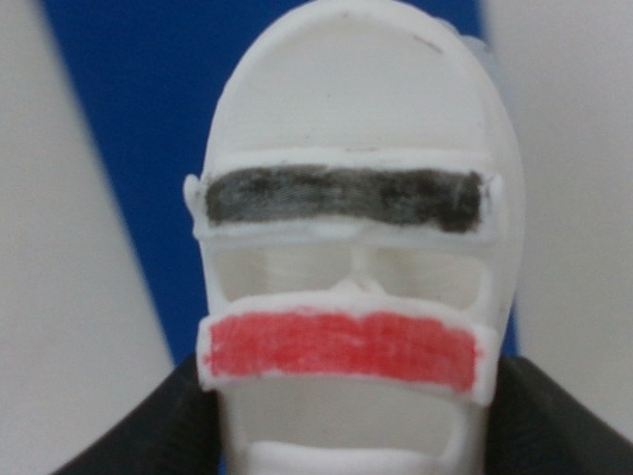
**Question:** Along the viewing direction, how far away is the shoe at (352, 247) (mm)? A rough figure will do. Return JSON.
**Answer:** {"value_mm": 103}

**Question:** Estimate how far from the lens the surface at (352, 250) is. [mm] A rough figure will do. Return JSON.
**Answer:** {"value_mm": 103}

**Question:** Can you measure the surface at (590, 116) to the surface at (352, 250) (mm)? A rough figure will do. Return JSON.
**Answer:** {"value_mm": 101}

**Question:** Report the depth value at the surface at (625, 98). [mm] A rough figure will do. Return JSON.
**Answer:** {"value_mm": 169}

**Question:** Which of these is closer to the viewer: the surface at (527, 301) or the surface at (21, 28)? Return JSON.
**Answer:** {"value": "surface at (21, 28)"}

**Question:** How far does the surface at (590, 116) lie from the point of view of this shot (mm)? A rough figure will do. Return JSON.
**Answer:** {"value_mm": 170}

